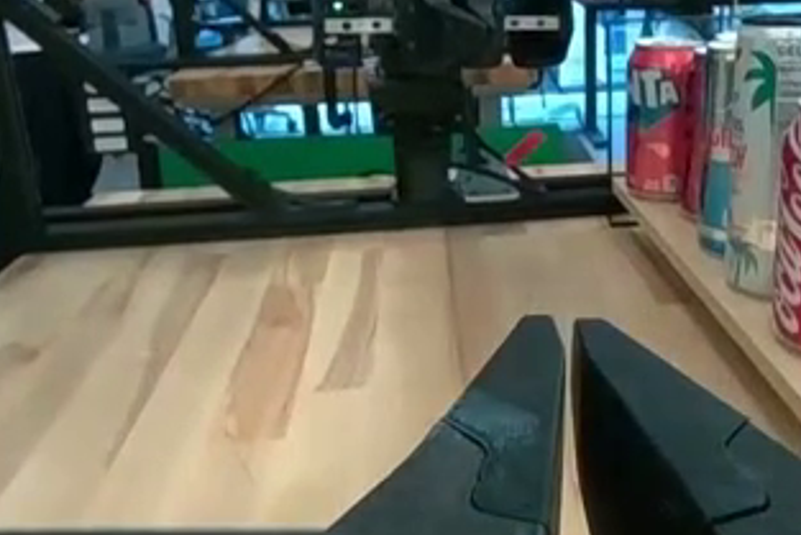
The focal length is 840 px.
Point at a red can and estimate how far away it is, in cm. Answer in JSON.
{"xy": [664, 62], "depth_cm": 62.6}
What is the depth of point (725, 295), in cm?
47.8
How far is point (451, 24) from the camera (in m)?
0.570
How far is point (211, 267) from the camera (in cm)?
61.4
